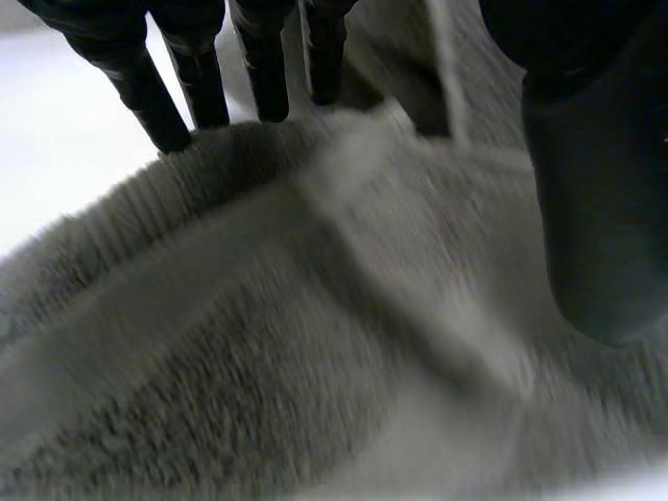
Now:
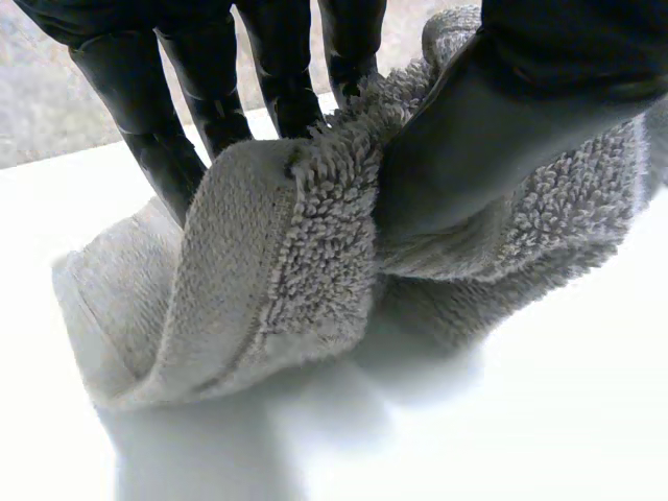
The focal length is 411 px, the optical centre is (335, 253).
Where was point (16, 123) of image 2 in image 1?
out of view
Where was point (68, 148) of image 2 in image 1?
out of view
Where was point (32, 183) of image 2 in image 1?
out of view
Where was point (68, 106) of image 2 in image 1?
out of view
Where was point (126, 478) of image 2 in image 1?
out of view
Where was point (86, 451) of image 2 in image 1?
out of view
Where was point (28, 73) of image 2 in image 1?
out of view
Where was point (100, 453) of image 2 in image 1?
out of view
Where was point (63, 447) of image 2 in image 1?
out of view
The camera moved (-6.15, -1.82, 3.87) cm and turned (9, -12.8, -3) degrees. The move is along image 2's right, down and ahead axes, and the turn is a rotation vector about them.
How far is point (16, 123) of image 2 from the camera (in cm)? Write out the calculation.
In image 1: out of view, so can't triangulate
Estimated depth: about 56.8 cm
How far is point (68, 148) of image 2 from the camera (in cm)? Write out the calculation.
In image 1: out of view, so can't triangulate
Estimated depth: about 60.8 cm
